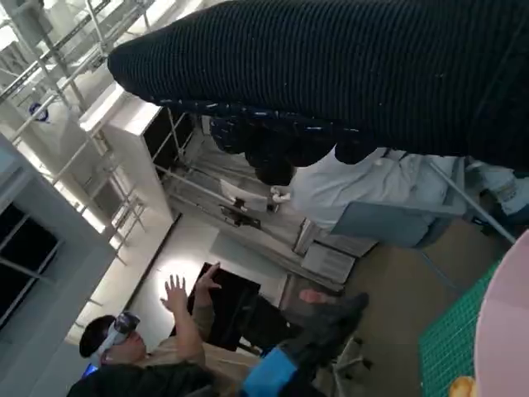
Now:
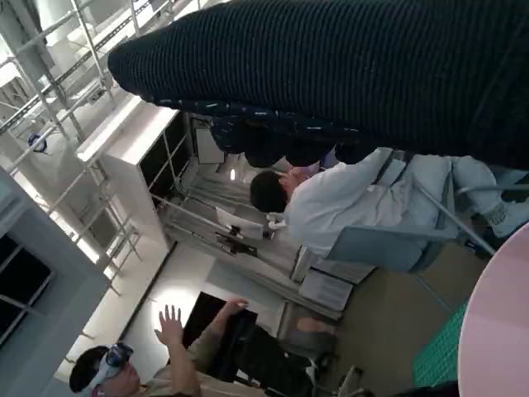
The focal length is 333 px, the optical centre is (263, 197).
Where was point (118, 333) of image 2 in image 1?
[125, 301]
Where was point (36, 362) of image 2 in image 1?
[48, 326]
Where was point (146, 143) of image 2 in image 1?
[149, 113]
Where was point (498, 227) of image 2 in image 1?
[507, 203]
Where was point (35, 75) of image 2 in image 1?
[34, 40]
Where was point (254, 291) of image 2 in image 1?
[258, 263]
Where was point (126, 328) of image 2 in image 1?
[133, 296]
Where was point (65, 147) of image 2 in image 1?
[67, 116]
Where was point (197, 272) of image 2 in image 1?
[201, 243]
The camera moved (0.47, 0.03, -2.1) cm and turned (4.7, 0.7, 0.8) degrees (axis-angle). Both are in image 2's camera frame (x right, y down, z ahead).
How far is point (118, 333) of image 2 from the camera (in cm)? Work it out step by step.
Same point in image 1: (125, 301)
Lens distortion: small
Without the rotation = (125, 301) rotated by (-4.7, -0.7, -0.8) degrees = (118, 335)
Disparity in y = 335 - 333 = 2 px, too small to triangulate
Depth by eye ~ 413.9 cm
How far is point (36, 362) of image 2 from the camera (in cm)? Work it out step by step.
Same point in image 1: (48, 326)
Lens distortion: small
Without the rotation = (48, 326) rotated by (-4.7, -0.7, -0.8) degrees = (36, 363)
Disparity in y = 363 - 362 = 1 px, too small to triangulate
Depth by eye ~ 291.9 cm
